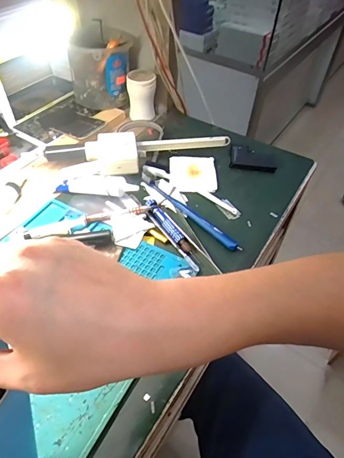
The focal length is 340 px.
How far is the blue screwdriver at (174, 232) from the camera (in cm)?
46.2
